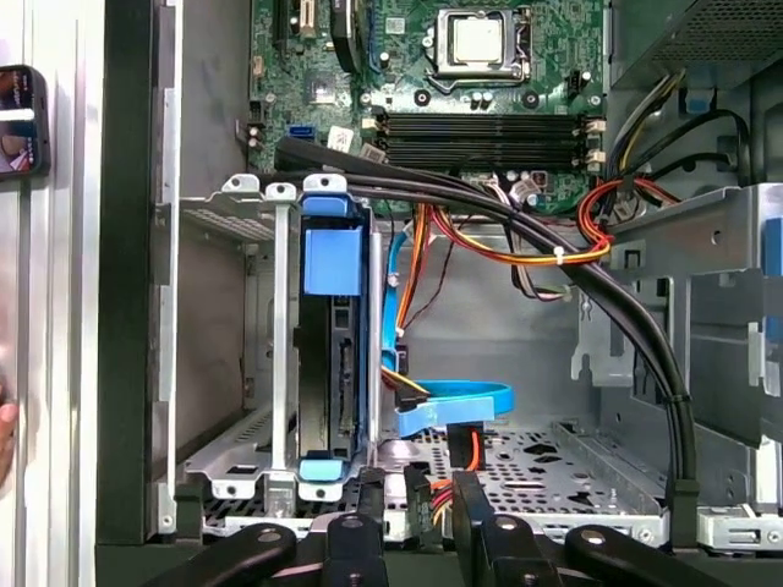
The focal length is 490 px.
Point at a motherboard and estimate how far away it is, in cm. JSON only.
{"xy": [463, 88], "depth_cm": 33.4}
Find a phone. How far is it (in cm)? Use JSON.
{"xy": [26, 152], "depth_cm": 34.3}
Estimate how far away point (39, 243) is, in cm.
35.6
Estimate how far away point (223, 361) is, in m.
0.300
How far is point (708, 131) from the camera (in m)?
0.338
